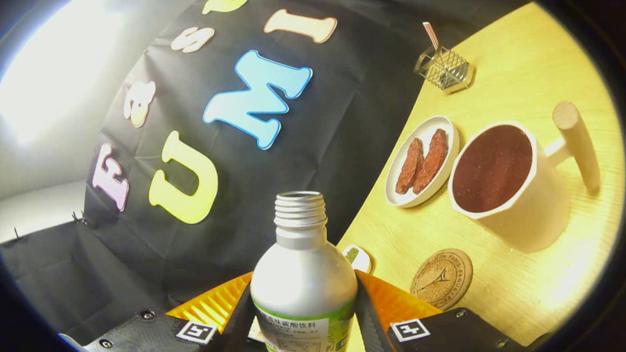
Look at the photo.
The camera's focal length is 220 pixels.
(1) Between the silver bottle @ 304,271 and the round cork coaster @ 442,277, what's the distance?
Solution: 186 mm
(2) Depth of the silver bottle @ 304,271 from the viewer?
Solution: 99 mm
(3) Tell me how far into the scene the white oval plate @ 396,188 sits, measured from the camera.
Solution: 402 mm
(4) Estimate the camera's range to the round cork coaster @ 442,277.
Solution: 186 mm
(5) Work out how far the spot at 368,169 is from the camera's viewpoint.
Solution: 650 mm
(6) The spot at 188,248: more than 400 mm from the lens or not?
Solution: Yes
